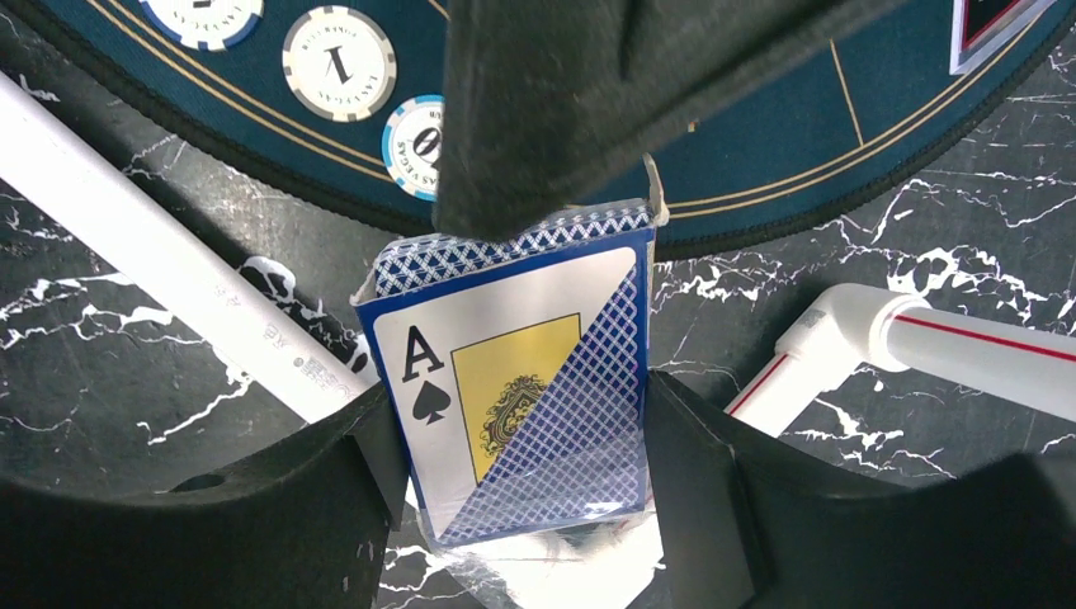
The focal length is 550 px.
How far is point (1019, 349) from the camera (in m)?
0.178
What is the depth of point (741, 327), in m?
0.268
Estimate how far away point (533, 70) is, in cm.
7.4
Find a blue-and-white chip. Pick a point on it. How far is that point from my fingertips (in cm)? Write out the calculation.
Where the fingertips would meet: at (531, 380), depth ≈ 14.9 cm
Blue-and-white chip: at (207, 24), depth ≈ 19.1 cm
Ahead = object depth − fingertip depth = 19.1 − 14.9 = 4.2 cm
Right of the fingertips ≈ -11.5 cm
Down from the fingertips ≈ -11.9 cm
Straight-line distance = √(ahead² + right² + down²) = √(4.2² + (-11.5)² + (-11.9)²) = 17.1 cm
